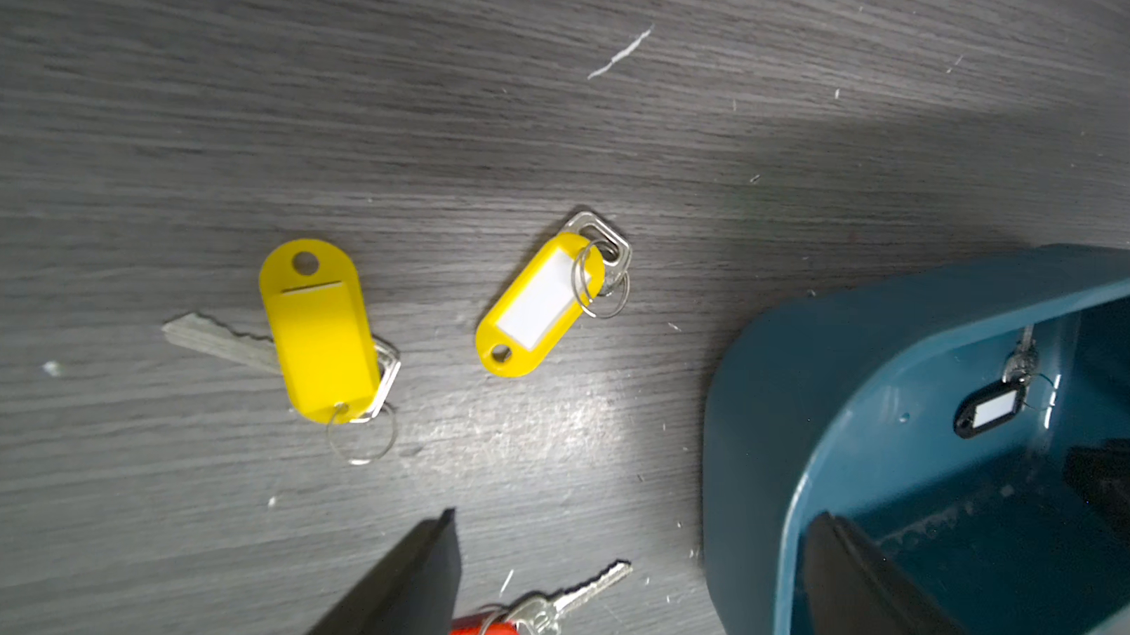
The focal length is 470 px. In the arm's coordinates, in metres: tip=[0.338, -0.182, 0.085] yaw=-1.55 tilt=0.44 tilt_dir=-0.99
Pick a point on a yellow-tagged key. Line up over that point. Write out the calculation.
Yellow-tagged key: at (309, 277)
Going straight down, the gripper lands at: (545, 396)
Offset right in the image ≈ -0.061 m
Offset up in the image ≈ 0.045 m
Image right, in the arm's axes = (cos(yaw), sin(yaw)) = (cos(-1.55), sin(-1.55)) = (0.021, -1.000)
Image up, in the arm's axes = (-sin(yaw), cos(yaw)) = (1.000, 0.021)
Move = offset right · image right + offset up · image up = -0.061 · (0.021, -1.000) + 0.045 · (1.000, 0.021) = (0.044, 0.062) m
Target = tip + move = (0.338, -0.182) + (0.044, 0.062) = (0.382, -0.120) m
Length of the move = √(0.044² + 0.062²) = 0.076 m
Lined up before the move (within 0.02 m)? 0.076 ≥ 0.02, so no
